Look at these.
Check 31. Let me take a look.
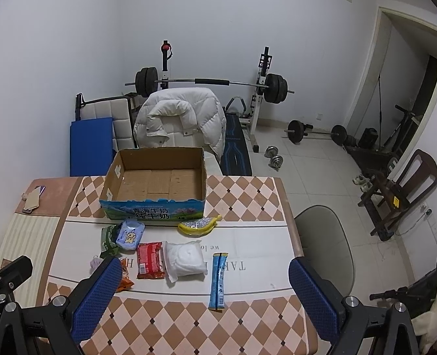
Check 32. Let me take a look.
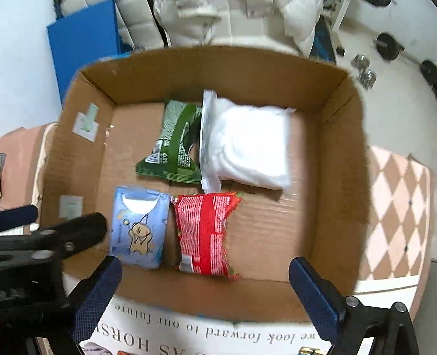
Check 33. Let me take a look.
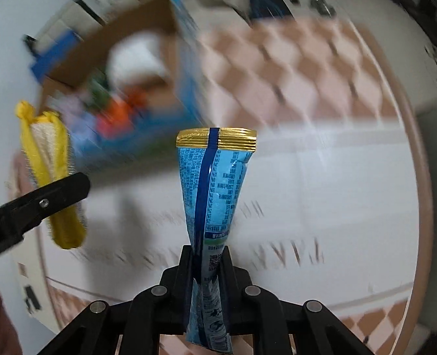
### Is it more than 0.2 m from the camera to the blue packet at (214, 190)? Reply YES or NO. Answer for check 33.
NO

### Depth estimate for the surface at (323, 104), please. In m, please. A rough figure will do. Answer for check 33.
0.2 m

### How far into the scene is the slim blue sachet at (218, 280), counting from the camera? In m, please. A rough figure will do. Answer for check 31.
0.5 m

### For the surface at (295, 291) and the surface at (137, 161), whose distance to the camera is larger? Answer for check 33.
the surface at (137, 161)

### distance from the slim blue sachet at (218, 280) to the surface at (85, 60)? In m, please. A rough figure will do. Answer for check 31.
1.5 m

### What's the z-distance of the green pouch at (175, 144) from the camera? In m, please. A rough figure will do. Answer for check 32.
0.2 m

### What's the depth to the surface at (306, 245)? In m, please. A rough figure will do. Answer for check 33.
0.2 m

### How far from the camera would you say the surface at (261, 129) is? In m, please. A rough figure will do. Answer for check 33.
0.2 m

